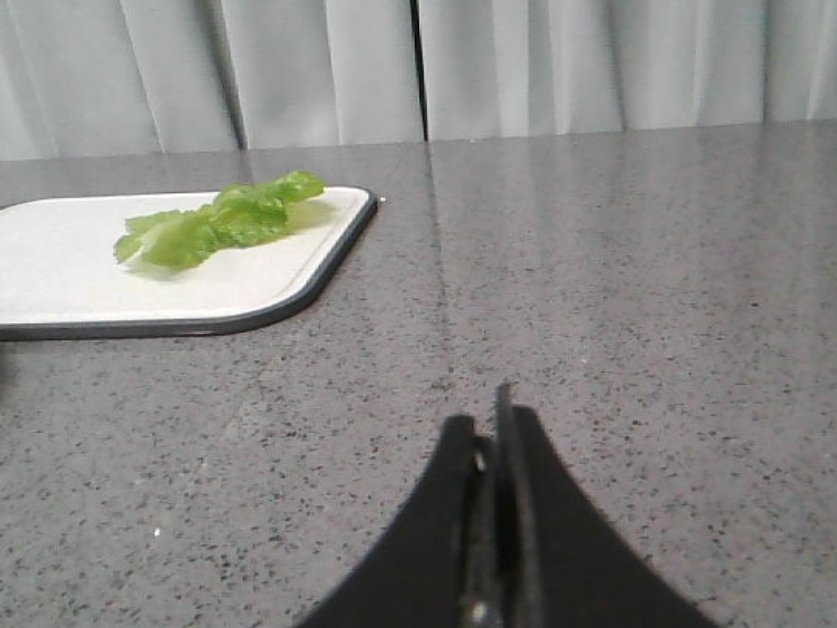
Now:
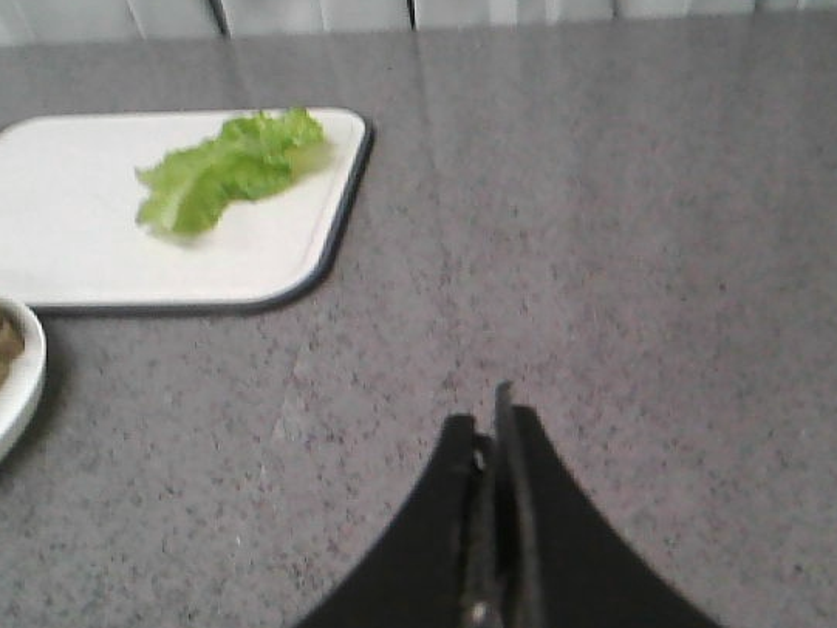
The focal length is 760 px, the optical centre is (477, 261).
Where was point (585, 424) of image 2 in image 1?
[601, 419]
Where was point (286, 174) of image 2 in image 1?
[282, 222]
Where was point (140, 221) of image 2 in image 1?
[119, 261]
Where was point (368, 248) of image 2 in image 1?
[360, 282]
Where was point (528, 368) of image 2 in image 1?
[533, 372]
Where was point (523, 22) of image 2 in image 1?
[534, 135]
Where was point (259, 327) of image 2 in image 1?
[228, 343]
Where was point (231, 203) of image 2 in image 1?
[220, 249]
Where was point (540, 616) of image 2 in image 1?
on the gripper
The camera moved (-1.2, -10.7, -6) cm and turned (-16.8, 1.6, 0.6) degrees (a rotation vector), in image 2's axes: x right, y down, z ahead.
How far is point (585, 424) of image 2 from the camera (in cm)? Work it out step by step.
Match in image 1: (601, 419)
Lens distortion: small
Corrected for the turn = (601, 419) rotated by (16.8, -1.6, -0.6) degrees = (578, 192)
Parallax in y = 192 - 424 = -232 px
Pixels from centre = 192 - 261 = -69 px
Depth = (focal length × move down - pixels from centre × move ahead) / parallax = (760 × (-10.7) - (-69) × (-6)) / (-232) = (-8132 - 414) / (-232) = -8546 / (-232) = 36.8 cm
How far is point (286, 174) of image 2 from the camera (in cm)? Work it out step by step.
Match in image 1: (282, 222)
Lens distortion: small
Corrected for the turn = (282, 222) rotated by (16.8, -1.6, -0.6) degrees = (245, -11)
Parallax in y = -11 - 174 = -185 px
Pixels from centre = -11 - 261 = -272 px
Depth = (focal length × move down - pixels from centre × move ahead) / parallax = (760 × (-10.7) - (-272) × (-6)) / (-185) = (-8132 - 1632) / (-185) = -9764 / (-185) = 52.8 cm
